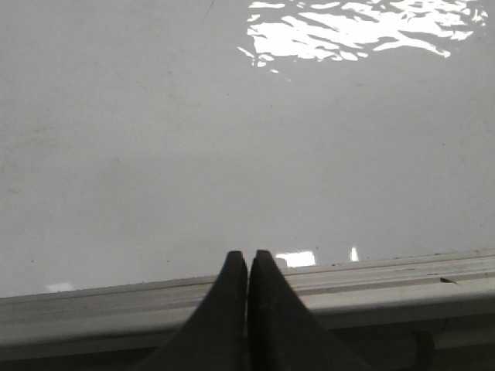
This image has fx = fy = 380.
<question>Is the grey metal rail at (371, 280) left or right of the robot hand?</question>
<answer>Right, as far as I can tell.</answer>
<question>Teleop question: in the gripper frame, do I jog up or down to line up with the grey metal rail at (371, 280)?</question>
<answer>Move the gripper down.</answer>
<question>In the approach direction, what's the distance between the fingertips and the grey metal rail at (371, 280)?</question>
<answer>About 3.6 cm.</answer>
